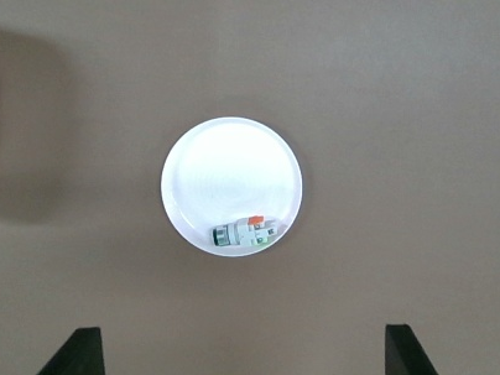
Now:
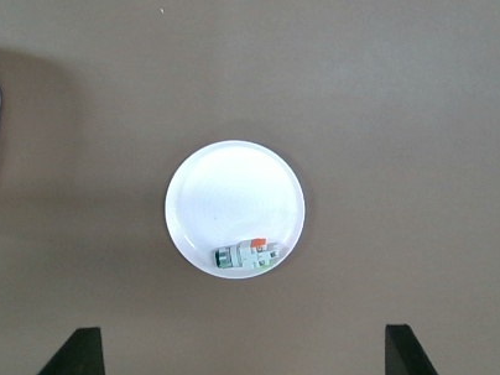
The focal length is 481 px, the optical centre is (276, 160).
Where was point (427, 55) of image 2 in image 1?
[426, 26]
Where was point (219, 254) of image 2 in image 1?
[217, 232]
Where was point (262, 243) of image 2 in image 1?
[260, 220]
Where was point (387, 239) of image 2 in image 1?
[387, 215]
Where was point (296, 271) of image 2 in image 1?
[294, 248]
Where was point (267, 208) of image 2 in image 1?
[265, 185]
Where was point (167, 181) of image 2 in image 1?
[163, 159]
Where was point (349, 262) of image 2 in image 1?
[348, 239]
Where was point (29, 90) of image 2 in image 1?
[20, 70]
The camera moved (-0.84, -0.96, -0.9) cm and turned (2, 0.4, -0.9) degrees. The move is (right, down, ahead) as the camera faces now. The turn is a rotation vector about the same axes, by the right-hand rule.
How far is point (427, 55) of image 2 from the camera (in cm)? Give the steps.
Match in image 1: (426, 26)
Lens distortion: small
Corrected for the turn = (426, 26) rotated by (-2, -0.4, 0.9) degrees = (423, 47)
Disparity in y = 47 − 55 = -8 px, too small to triangulate
Depth ≈ 63.0 cm
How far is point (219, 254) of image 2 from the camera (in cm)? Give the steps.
Match in image 1: (217, 232)
Lens distortion: small
Corrected for the turn = (217, 232) rotated by (-2, -0.4, 0.9) degrees = (212, 248)
Disparity in x = 212 − 219 = -7 px, too small to triangulate
Depth ≈ 63.1 cm
